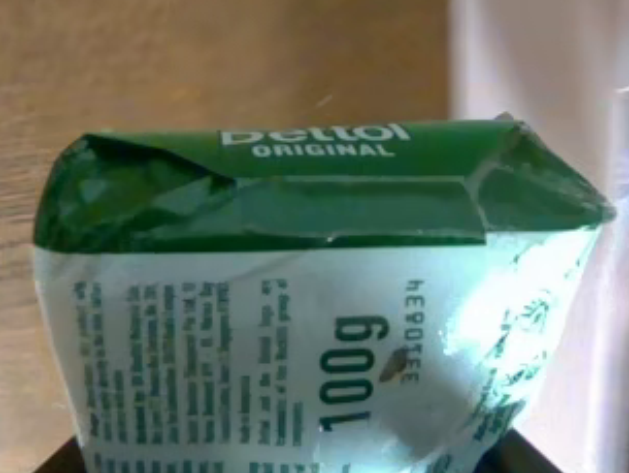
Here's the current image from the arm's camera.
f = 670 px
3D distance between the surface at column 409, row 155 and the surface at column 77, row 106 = 7 inches.
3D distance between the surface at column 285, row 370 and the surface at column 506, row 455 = 1 inch.
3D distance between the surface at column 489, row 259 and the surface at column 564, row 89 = 5 inches.
